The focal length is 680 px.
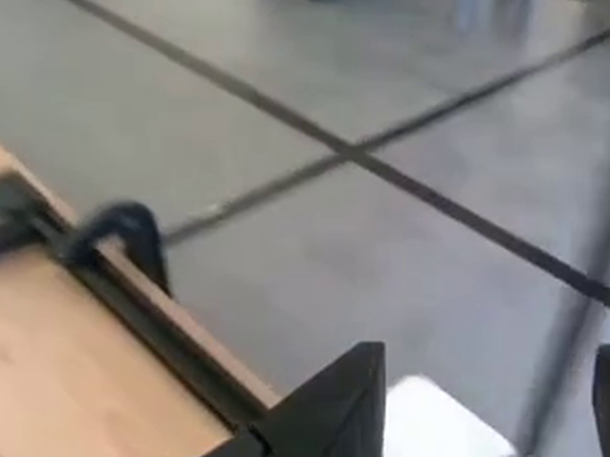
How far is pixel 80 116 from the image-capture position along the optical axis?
252.3 centimetres

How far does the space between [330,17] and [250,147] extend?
3.961ft

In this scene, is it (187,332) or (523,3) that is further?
(523,3)

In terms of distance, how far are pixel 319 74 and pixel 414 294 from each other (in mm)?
1321

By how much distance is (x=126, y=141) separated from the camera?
238.1 cm

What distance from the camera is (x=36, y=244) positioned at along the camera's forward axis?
0.565 metres

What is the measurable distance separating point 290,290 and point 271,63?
53.53 inches

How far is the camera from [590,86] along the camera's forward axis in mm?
2714

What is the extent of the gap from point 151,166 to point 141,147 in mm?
127

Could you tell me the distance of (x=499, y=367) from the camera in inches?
59.66

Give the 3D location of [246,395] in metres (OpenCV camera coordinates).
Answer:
(-0.034, 0.102, 0.426)

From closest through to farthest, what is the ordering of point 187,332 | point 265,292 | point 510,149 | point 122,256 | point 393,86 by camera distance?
point 187,332 < point 122,256 < point 265,292 < point 510,149 < point 393,86

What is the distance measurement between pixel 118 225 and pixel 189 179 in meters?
1.685

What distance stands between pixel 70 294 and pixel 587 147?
2179 mm

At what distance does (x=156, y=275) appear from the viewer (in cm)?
56.7

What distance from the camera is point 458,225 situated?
77.87 inches

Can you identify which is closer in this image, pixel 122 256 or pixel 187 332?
pixel 187 332

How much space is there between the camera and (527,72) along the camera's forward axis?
111.31 inches

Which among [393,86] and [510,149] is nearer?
[510,149]

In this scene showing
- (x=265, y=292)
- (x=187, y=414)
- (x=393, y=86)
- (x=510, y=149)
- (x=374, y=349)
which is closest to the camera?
(x=374, y=349)

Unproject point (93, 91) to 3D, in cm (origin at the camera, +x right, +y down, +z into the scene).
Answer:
(-74.2, -49.4, 266.7)

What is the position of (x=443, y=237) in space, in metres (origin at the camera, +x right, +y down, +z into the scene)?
(0.401, 0.026, 1.925)

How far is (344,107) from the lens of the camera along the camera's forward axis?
100.08 inches
